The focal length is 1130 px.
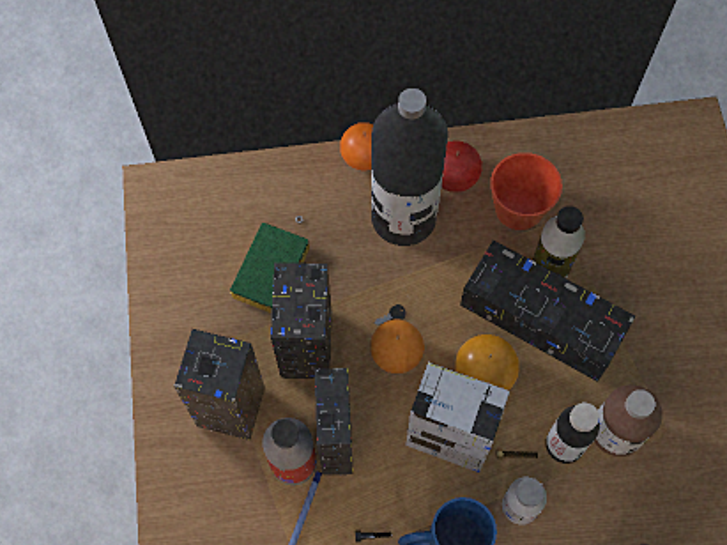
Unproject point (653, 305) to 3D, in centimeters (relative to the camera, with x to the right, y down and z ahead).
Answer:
(37.0, 4.1, 148.4)

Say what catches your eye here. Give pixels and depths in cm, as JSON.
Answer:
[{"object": "box", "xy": [455, 416], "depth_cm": 125.9}, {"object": "cup", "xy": [524, 190], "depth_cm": 153.9}, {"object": "bottle", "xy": [407, 168], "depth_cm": 130.0}]

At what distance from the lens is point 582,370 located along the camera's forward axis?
56.71 inches

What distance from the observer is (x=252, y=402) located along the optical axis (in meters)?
1.366

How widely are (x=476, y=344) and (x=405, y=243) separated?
7.30 inches

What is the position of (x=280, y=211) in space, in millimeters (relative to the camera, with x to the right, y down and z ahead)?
(-113, -83, 1533)

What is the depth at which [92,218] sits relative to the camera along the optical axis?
87.35 inches

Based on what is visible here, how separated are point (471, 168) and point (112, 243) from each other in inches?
37.52

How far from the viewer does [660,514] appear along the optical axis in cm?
138.9

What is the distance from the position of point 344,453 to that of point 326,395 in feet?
0.250

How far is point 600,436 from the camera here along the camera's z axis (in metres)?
1.385

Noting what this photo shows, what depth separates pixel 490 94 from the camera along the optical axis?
6.335 ft

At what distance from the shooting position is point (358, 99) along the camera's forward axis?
1.889 meters

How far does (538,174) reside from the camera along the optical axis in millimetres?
1503

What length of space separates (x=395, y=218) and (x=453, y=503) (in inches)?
14.20
